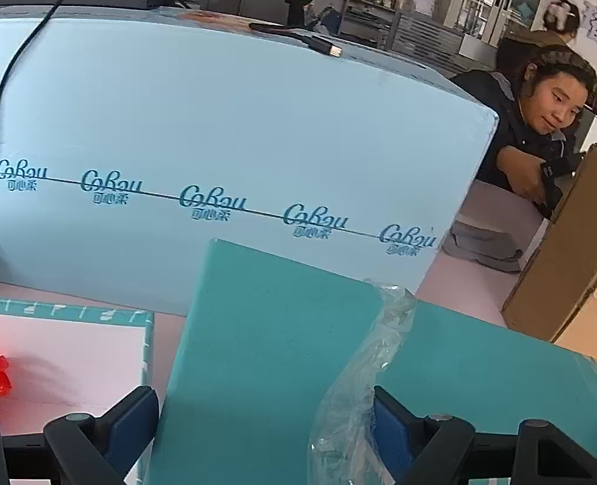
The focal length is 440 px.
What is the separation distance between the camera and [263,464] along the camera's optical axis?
12.4 cm

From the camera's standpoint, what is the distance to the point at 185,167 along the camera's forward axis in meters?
0.336

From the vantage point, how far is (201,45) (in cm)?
28.6

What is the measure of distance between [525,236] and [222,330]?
2.775 ft

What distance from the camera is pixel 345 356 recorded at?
0.162 m

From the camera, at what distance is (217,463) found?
0.120 meters

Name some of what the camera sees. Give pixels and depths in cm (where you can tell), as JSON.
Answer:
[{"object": "teal box lid", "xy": [273, 369], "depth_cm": 14.9}, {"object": "crumpled clear plastic bag", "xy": [356, 381]}, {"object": "large light-blue carton", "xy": [202, 144], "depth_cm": 32.7}]

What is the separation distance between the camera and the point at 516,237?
0.824 meters

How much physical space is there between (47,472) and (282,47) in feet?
0.947

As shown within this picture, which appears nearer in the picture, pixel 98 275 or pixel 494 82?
pixel 98 275

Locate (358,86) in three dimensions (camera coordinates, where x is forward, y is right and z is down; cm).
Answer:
(31.0, 4.5, -11.4)

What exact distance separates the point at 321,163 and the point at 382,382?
0.701ft

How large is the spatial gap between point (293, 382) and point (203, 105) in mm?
231

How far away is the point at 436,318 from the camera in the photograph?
0.194 meters

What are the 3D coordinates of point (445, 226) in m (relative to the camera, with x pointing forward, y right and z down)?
(0.380, 0.130, -0.016)

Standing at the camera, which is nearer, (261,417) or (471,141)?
(261,417)

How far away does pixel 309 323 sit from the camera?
0.168 meters
